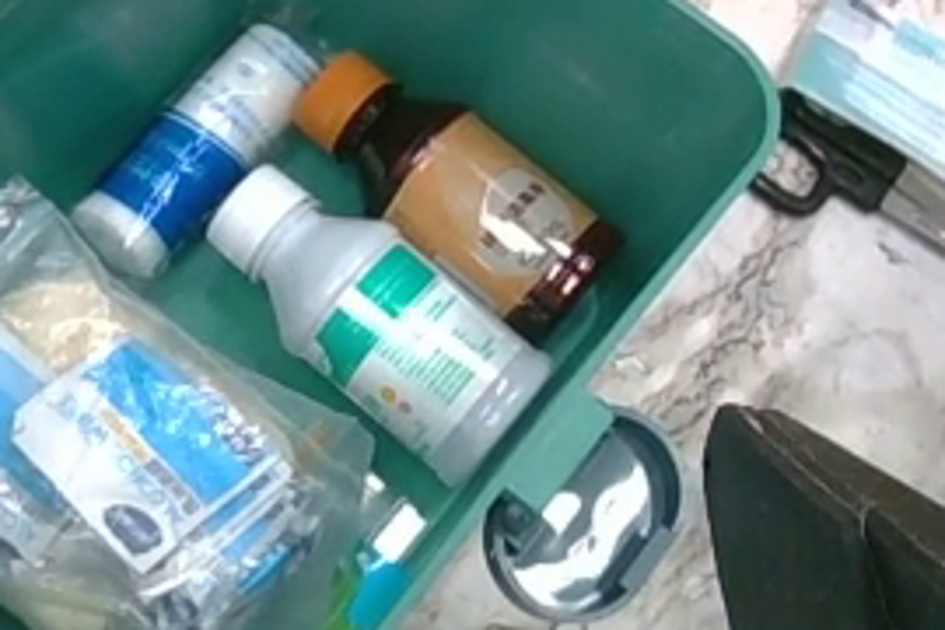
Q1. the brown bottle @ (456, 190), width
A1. 39 mm.

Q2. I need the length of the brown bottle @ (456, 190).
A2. 99 mm.

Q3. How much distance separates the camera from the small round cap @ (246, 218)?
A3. 379 mm.

